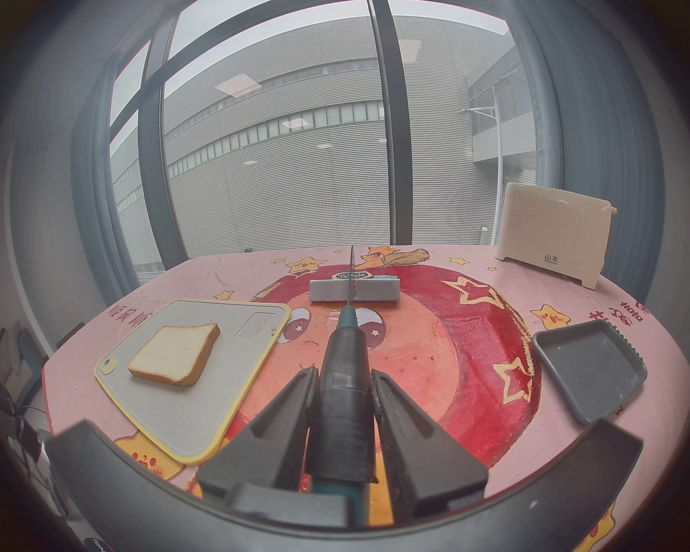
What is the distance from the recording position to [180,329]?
18.1 centimetres

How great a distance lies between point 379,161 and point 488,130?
1.636 feet

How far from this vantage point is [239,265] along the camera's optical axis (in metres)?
0.415

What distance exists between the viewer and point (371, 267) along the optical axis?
340 mm

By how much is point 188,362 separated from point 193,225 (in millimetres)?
1279

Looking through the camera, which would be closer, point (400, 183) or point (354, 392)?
point (354, 392)

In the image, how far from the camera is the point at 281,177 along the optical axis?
801mm

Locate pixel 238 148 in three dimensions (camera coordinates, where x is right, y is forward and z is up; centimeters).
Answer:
(-52.9, 75.8, 64.6)

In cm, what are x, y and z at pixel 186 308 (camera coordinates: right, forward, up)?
(-25.3, 24.8, -5.2)

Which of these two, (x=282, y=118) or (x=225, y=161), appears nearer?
(x=282, y=118)

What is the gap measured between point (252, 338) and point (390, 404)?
0.169 metres

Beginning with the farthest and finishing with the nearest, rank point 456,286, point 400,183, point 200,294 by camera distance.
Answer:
point 400,183 > point 200,294 > point 456,286

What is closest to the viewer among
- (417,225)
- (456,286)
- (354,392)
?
(354,392)

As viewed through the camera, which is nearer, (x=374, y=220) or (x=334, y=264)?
(x=334, y=264)

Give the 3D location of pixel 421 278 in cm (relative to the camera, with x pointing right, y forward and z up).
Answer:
(12.3, 28.2, -0.4)

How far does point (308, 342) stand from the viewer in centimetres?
18.1

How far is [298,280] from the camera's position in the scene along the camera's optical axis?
0.316m

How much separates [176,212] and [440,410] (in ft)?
5.222

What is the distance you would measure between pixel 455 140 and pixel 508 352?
827 millimetres

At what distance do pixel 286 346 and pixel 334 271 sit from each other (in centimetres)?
18.3

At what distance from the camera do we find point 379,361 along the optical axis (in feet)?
0.496

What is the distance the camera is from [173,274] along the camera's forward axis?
0.422 meters

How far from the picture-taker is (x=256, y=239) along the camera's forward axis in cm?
97.0
